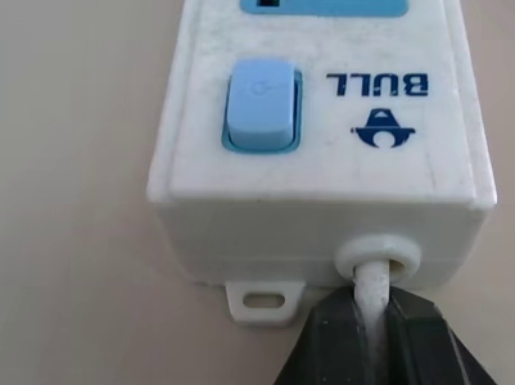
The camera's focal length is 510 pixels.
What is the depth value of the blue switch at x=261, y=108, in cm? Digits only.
8.5
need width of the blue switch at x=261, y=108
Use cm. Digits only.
1.2
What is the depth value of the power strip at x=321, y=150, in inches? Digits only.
3.4
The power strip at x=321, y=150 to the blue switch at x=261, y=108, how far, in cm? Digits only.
1.2
